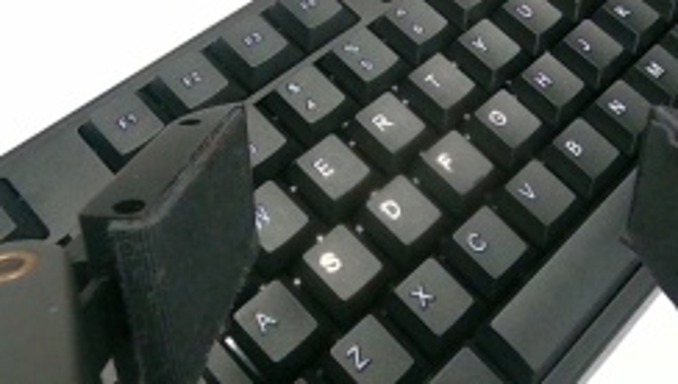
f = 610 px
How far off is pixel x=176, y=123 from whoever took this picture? 0.103 m
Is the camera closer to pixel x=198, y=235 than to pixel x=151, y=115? Yes
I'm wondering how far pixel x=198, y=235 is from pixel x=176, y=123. 0.023 m
